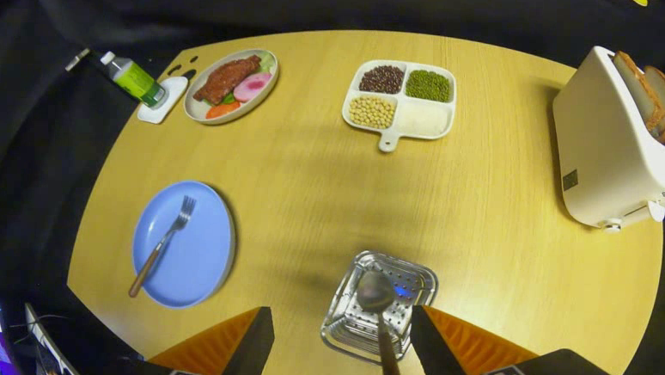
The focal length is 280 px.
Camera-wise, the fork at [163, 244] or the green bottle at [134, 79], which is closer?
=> fork
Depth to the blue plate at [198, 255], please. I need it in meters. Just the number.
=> 0.357
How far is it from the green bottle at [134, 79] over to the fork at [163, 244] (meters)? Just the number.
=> 0.417
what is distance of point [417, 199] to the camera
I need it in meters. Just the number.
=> 0.326
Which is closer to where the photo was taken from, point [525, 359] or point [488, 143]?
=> point [525, 359]
